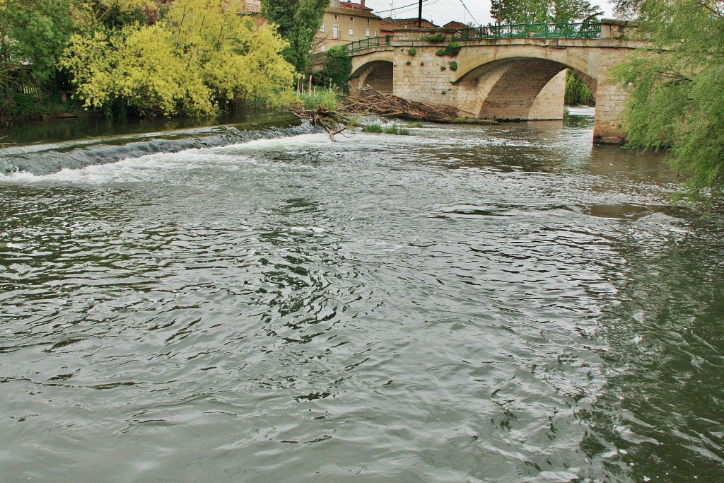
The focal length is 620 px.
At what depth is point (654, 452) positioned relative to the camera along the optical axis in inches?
147

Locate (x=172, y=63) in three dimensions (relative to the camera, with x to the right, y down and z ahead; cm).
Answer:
(-706, -663, 2302)

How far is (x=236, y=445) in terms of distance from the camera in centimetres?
378

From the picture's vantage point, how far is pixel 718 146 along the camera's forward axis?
8.11m

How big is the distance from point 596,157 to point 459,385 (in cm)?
1522

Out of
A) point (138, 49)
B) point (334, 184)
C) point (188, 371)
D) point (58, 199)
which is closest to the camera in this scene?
point (188, 371)

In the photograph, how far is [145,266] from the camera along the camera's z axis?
23.0ft

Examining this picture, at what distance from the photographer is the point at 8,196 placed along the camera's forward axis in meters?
10.8

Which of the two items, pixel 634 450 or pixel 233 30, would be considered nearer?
pixel 634 450

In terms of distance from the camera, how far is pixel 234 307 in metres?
5.89

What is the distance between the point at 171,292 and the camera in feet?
20.4

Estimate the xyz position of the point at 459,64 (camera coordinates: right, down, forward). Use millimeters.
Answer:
(5490, -9910, 34688)

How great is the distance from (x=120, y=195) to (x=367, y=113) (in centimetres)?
2035

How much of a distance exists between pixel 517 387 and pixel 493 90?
105 ft

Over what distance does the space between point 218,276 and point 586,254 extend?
4576 millimetres

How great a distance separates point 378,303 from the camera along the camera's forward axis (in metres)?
6.09

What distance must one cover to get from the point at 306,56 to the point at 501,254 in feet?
121

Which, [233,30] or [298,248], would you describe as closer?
[298,248]

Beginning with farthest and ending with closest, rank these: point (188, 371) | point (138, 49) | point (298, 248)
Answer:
point (138, 49)
point (298, 248)
point (188, 371)

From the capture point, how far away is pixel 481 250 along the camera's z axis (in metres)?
7.98

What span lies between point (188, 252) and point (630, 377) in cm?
515

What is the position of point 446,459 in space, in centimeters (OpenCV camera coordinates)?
(50, 129, 367)
